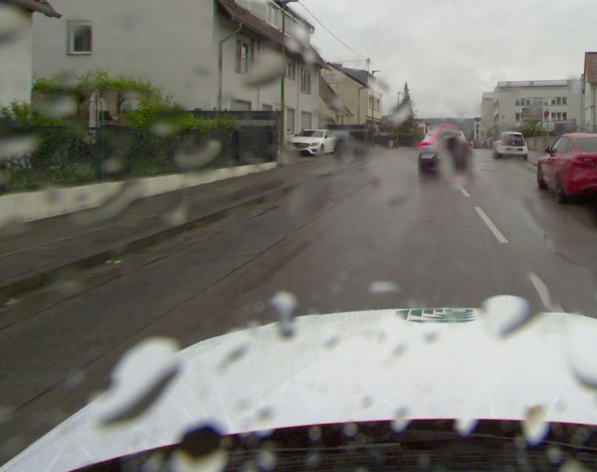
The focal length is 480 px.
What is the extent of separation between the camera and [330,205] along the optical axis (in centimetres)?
1021

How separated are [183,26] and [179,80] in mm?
2186

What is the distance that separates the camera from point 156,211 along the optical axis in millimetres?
9737

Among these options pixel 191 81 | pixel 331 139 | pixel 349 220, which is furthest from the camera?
pixel 331 139

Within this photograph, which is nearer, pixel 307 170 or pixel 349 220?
pixel 349 220

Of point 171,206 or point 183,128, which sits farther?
point 183,128

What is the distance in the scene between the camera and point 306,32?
32029 millimetres

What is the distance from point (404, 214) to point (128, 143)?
5787mm

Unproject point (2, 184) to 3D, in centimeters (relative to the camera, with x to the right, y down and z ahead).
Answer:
(-419, -87, 851)

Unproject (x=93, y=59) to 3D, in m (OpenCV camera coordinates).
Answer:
(-8.43, -7.51, 22.30)

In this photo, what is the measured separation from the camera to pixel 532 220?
7542 millimetres

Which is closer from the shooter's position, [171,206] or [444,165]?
[171,206]

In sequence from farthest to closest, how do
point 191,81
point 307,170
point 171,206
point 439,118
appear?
point 191,81, point 307,170, point 439,118, point 171,206

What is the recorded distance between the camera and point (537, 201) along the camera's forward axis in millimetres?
9072

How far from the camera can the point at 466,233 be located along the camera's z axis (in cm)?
670

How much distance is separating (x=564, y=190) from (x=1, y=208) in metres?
9.26

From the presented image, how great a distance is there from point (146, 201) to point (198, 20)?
40.1 ft

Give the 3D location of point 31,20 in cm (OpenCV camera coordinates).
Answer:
(-662, -548, 1358)

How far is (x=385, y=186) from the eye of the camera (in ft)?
42.2

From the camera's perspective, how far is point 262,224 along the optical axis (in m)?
8.87

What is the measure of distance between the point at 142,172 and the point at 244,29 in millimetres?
12910

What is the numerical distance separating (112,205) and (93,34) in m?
14.9

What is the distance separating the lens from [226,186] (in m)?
13.3
